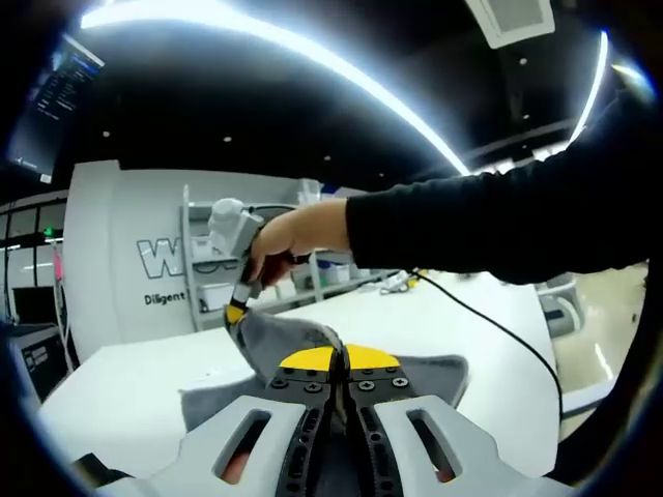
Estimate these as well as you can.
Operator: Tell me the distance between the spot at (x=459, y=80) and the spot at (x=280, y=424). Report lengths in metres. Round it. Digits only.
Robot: 3.5
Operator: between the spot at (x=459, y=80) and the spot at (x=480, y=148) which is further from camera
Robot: spot at (x=480, y=148)
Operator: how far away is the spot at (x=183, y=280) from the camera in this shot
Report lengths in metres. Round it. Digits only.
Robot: 2.1
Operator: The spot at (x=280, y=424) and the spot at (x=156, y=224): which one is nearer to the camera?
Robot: spot at (x=280, y=424)
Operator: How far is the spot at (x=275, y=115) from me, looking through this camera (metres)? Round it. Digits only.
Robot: 2.3
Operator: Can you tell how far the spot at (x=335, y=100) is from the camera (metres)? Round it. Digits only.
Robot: 2.3
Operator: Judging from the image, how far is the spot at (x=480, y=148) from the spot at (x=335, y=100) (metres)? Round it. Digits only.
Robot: 3.6
